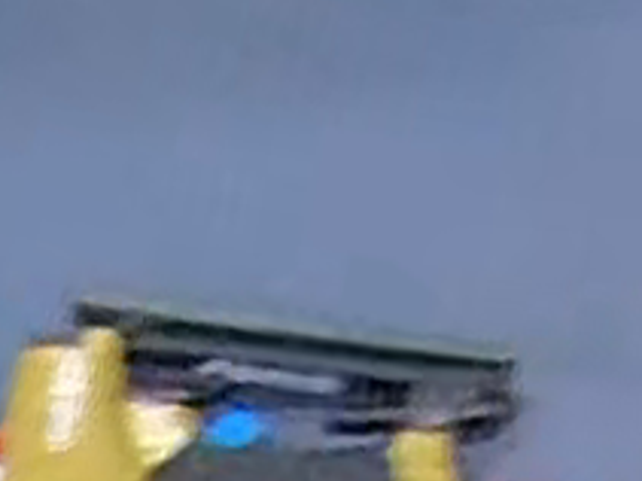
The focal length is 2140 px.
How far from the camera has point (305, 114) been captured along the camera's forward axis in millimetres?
1239

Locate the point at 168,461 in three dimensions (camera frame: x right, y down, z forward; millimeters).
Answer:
(-56, 82, 791)

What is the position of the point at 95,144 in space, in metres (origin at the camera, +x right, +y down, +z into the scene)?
(-0.120, -0.051, 1.141)

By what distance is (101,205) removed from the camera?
3.939ft

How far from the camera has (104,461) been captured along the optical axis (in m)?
0.780

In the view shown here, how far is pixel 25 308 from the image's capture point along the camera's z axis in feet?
4.233

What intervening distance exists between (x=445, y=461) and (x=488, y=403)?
41 mm

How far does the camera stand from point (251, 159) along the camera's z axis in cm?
124.2

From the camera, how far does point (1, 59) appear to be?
105.2 cm

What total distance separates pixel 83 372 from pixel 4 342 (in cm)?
47.7

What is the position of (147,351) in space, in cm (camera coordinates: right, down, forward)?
(-6.7, 4.3, 82.9)

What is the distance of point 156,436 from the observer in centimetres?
79.1

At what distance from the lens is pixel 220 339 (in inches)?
32.76

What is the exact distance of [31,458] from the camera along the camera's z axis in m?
0.796
